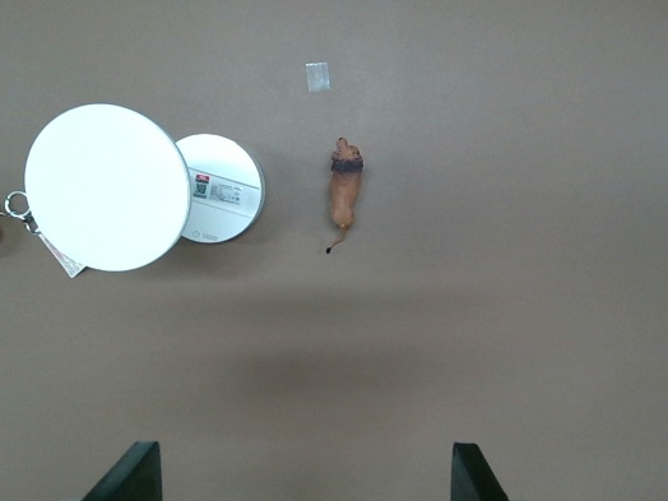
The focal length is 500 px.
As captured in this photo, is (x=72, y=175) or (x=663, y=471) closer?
(x=72, y=175)

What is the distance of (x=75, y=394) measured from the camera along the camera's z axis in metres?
0.599

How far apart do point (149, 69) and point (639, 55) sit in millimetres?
546

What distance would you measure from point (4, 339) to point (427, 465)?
0.544m

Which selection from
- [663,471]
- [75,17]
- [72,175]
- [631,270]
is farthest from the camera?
[663,471]

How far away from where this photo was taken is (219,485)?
2.037 feet

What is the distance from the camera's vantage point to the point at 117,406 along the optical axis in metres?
0.603

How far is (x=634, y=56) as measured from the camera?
556mm

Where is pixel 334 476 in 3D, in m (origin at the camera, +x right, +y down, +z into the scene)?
(0.001, 0.290, 0.622)

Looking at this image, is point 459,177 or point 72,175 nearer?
point 72,175

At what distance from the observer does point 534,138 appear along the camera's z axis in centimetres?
56.7

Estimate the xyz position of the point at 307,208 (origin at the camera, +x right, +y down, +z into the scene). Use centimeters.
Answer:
(-3.0, -4.8, 57.4)

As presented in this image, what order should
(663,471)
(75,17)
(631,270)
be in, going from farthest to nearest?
(663,471)
(631,270)
(75,17)

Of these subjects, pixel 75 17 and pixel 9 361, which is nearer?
pixel 75 17

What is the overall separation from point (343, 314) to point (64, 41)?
43.2cm

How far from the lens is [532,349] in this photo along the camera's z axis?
603 mm

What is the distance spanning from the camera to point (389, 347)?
0.599 metres

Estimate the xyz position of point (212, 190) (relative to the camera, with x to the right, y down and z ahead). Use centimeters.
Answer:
(-13.2, -6.5, 54.1)

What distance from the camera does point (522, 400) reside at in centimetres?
61.2

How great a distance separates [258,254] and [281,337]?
0.342 feet

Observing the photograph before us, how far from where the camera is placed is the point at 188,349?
594 mm

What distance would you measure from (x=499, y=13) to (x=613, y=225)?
0.913 ft

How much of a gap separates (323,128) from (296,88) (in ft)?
0.170
